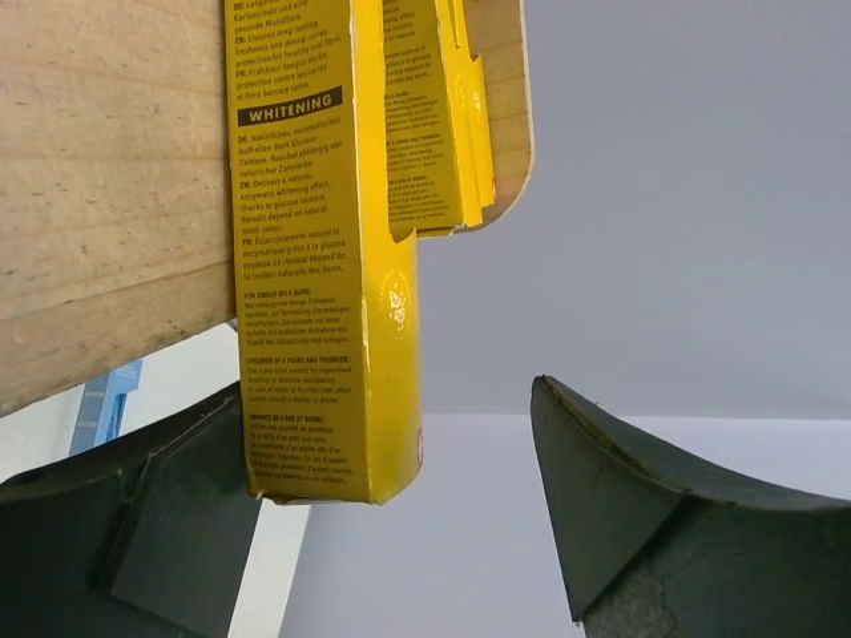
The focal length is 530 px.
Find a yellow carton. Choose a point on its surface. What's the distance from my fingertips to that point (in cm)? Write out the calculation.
Where the fingertips would meet: pixel (405, 385), depth: about 14.9 cm
Yellow carton: pixel (326, 282), depth: about 10.7 cm
Forward = object depth - fingertip depth = 10.7 - 14.9 = -4.2 cm
Right of the fingertips: about -1.5 cm
Down from the fingertips: about -2.6 cm
Distance = sqrt(forward^2 + right^2 + down^2) = sqrt((-4.2)^2 + (-1.5)^2 + (-2.6)^2) = 5.2 cm
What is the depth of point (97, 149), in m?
0.088
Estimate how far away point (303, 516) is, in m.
0.895
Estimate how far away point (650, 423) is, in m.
0.881
